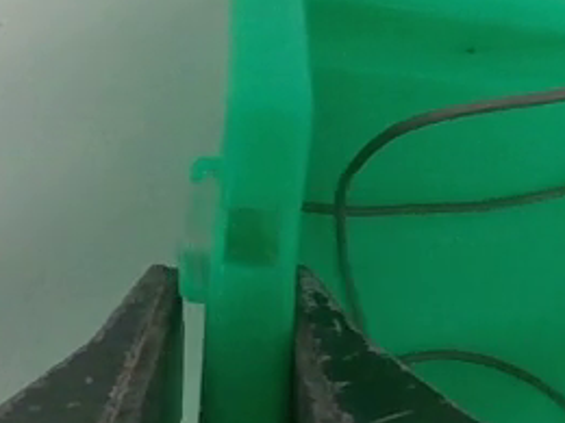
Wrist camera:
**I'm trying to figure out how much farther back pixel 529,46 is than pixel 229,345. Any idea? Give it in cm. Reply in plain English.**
by 8.0cm

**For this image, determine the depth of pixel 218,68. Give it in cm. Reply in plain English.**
Close to 18.7cm.

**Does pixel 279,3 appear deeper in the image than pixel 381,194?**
No.

